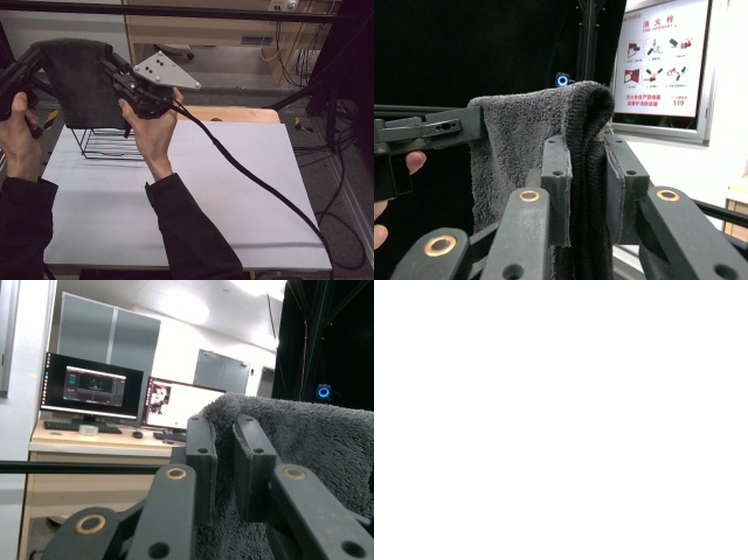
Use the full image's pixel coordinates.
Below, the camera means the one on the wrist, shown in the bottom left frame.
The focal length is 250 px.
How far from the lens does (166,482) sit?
0.221ft

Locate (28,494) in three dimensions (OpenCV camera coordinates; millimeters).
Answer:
(-771, 368, 1250)

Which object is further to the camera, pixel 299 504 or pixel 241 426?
pixel 241 426

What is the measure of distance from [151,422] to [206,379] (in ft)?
11.660

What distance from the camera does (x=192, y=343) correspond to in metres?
4.910

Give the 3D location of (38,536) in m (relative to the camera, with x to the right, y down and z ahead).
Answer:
(-0.941, 0.741, 1.630)

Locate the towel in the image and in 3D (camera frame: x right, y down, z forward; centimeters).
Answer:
(308,449), at (7.0, 1.7, 14.4)

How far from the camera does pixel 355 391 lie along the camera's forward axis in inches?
53.92

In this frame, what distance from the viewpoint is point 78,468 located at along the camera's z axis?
102.3 centimetres

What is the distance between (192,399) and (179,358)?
3.112m

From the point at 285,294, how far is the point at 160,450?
115.4 centimetres

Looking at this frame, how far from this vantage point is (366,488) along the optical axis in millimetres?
142

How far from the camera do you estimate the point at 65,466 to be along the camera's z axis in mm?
1000

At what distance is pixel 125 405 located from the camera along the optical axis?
1.805m

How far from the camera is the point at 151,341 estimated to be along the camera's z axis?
79.24 inches

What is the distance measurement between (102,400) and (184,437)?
2.026 feet

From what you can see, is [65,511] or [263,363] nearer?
[65,511]

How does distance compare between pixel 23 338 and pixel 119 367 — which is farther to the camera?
pixel 119 367
